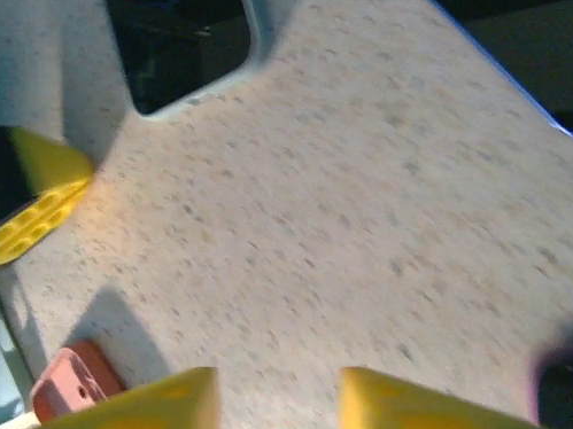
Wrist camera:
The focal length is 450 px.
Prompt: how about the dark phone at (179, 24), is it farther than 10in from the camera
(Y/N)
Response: N

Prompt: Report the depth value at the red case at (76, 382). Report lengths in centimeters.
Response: Roughly 25.6cm from the viewpoint.

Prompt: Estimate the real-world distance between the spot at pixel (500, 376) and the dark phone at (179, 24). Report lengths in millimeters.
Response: Just about 183mm.

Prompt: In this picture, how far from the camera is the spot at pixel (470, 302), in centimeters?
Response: Close to 15.5cm.

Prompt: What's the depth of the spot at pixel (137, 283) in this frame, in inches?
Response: Looks like 9.0in.

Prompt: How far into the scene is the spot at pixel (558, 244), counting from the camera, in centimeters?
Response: The camera is 14.1cm from the spot at pixel (558, 244).

